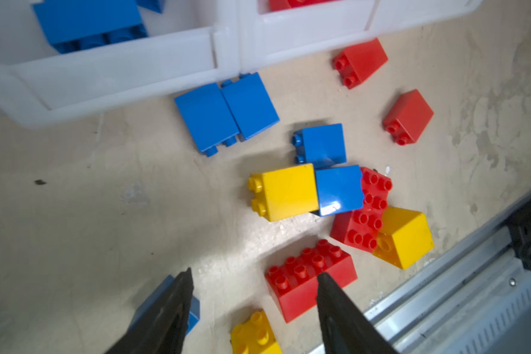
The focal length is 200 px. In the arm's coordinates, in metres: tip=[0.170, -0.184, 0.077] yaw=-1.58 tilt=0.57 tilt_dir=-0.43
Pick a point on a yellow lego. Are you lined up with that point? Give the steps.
Yellow lego: pixel (283, 188)
Where the gripper would land: (233, 244)
Gap right in the image: about 0.031 m
Gap up in the image: about 0.042 m
Image right, in the arm's axes = (cos(yaw), sin(yaw)) = (cos(-1.58), sin(-1.58)) = (-0.009, -1.000)
Image up, in the arm's axes = (-sin(yaw), cos(yaw)) = (1.000, -0.009)
Move = gap right * image right + gap up * image up = 0.031 * (-0.009, -1.000) + 0.042 * (1.000, -0.009) = (0.042, -0.031) m
New position = tip + move = (0.170, -0.184) + (0.042, -0.031) = (0.212, -0.215) m
Length of the move = sqrt(0.042^2 + (-0.031)^2) = 0.052 m
Lined up (within 0.02 m)? 0.052 >= 0.02, so no
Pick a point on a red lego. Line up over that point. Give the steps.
Red lego: pixel (291, 279)
Where the gripper would land: (233, 244)
Gap right in the image: about 0.040 m
Gap up in the image: about -0.022 m
Image right, in the arm's axes = (cos(yaw), sin(yaw)) = (cos(-1.58), sin(-1.58)) = (-0.009, -1.000)
Image up, in the arm's axes = (-sin(yaw), cos(yaw)) = (1.000, -0.009)
Move = gap right * image right + gap up * image up = 0.040 * (-0.009, -1.000) + (-0.022) * (1.000, -0.009) = (-0.022, -0.040) m
New position = tip + move = (0.170, -0.184) + (-0.022, -0.040) = (0.148, -0.224) m
Length of the move = sqrt((-0.022)^2 + (-0.040)^2) = 0.046 m
Lined up before the move (within 0.02 m)? 0.046 >= 0.02, so no
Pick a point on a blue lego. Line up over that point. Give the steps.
Blue lego: pixel (317, 142)
Where the gripper would land: (233, 244)
Gap right in the image: about 0.066 m
Gap up in the image: about 0.077 m
Image right, in the arm's axes = (cos(yaw), sin(yaw)) = (cos(-1.58), sin(-1.58)) = (-0.009, -1.000)
Image up, in the arm's axes = (-sin(yaw), cos(yaw)) = (1.000, -0.009)
Move = gap right * image right + gap up * image up = 0.066 * (-0.009, -1.000) + 0.077 * (1.000, -0.009) = (0.076, -0.067) m
New position = tip + move = (0.170, -0.184) + (0.076, -0.067) = (0.246, -0.251) m
Length of the move = sqrt(0.076^2 + (-0.067)^2) = 0.101 m
Lined up before the move (within 0.02 m)? 0.101 >= 0.02, so no
